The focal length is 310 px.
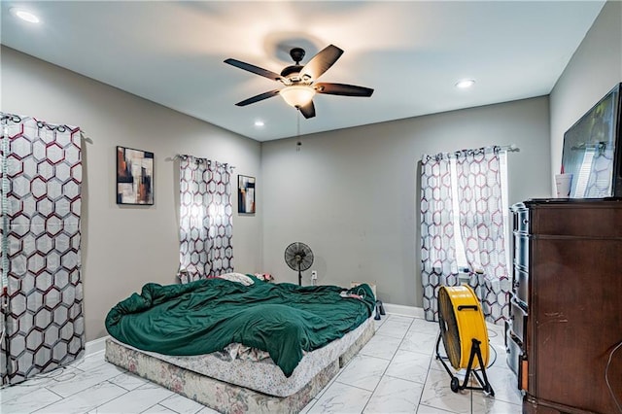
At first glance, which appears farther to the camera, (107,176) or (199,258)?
(199,258)

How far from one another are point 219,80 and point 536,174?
352cm

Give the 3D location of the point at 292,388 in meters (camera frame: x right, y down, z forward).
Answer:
(-0.12, 1.13, 1.92)

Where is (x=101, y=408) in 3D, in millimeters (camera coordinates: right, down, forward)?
(-1411, 1359, 2084)

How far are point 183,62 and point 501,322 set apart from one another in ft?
13.8

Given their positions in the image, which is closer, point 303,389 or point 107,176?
point 303,389

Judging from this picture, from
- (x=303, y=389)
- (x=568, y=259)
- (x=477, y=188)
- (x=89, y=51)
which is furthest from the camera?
(x=477, y=188)

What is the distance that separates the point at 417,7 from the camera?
1.96 meters

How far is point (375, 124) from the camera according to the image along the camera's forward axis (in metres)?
4.34

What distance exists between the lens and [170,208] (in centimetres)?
370

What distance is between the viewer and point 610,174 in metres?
1.73

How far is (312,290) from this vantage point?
357cm

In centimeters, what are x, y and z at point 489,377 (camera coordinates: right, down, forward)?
(142, 136, 247)

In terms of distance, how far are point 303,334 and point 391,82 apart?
8.03ft

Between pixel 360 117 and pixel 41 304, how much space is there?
379 centimetres

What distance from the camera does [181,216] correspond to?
378 cm

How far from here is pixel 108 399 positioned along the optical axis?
219 centimetres

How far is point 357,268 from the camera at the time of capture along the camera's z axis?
443cm

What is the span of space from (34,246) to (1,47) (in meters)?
1.56

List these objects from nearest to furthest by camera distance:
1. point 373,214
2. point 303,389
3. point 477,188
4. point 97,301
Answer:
point 303,389 → point 97,301 → point 477,188 → point 373,214

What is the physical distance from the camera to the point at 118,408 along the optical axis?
2.09 metres

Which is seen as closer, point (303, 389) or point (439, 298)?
point (303, 389)

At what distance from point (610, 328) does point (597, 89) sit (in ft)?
5.04
